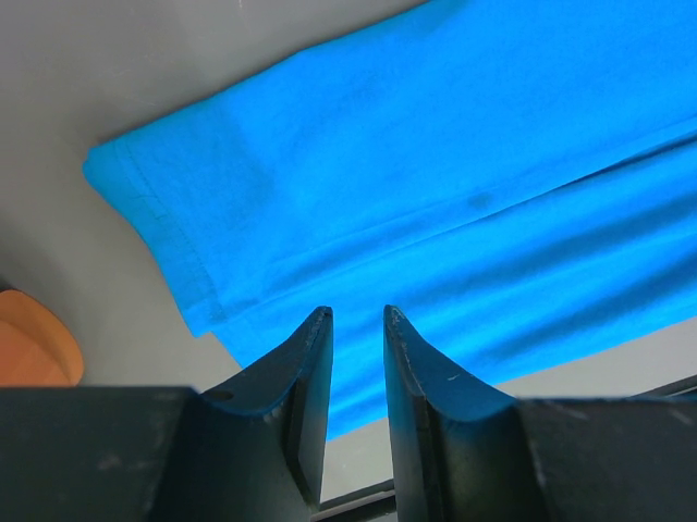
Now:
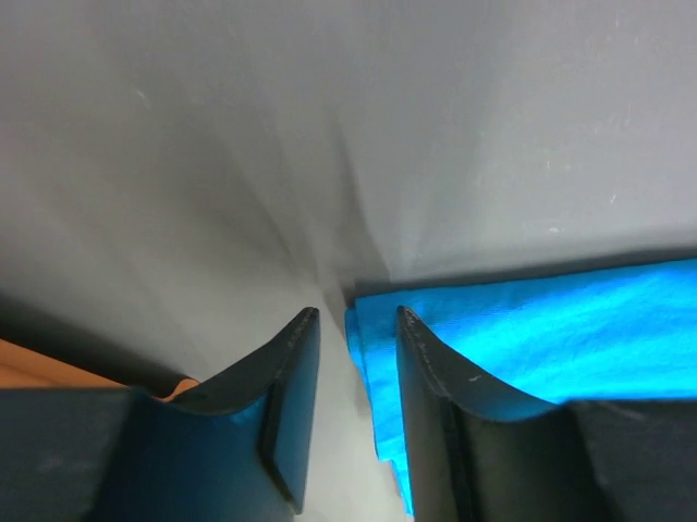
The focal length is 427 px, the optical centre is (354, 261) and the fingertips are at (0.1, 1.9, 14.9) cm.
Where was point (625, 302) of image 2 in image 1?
[298, 93]
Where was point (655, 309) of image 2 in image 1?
[325, 92]
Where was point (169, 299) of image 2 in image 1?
out of view
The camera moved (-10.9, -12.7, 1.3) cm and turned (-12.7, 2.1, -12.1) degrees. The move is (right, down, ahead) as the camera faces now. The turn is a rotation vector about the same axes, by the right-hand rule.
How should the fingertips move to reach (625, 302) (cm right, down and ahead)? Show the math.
Match in image 1: (298, 93)
Lens distortion: small
Corrected for the turn = (298, 93) rotated by (12.7, -2.1, 12.1) degrees = (326, -41)
Shift in y = -41 - 302 = -343 px
Pixels from centre = -41 - 261 = -302 px
Depth = (focal length * move down - pixels from centre * move ahead) / shift = (427 * (-12.7) - (-302) * 1.3) / (-343) = (-5422.9 - (-392.6)) / (-343) = -5030.3 / (-343) = 14.7 cm
Right of the camera: about 9.5 cm
Down from the camera: about 1.4 cm
Offset = (right, down, depth) - fingertips = (9.5, 1.4, 14.7) - (0.1, 1.9, 14.9) = (9.4, -0.5, -0.2) cm
Would the fingertips close on that exact spot? no
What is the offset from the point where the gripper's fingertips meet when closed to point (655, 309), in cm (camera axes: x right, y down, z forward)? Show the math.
Match in image 1: (325, 92)
Lens distortion: small
Corrected for the turn = (325, 92) rotated by (12.7, -2.1, 12.1) degrees = (356, -35)
Shift in y = -35 - 309 = -344 px
Pixels from centre = -35 - 261 = -296 px
Depth = (focal length * move down - pixels from centre * move ahead) / shift = (427 * (-12.7) - (-296) * 1.3) / (-344) = (-5422.9 - (-384.8)) / (-344) = -5038.1 / (-344) = 14.6 cm
Right of the camera = (x - centre x) * depth / focal length = (655 - 354) * 14.6 / 427 = 10.3 cm
Down from the camera = (y - centre y) * depth / focal length = (309 - 261) * 14.6 / 427 = 1.6 cm
Offset = (right, down, depth) - fingertips = (10.3, 1.6, 14.6) - (0.1, 1.9, 14.9) = (10.2, -0.3, -0.3) cm
Would the fingertips close on that exact spot? no
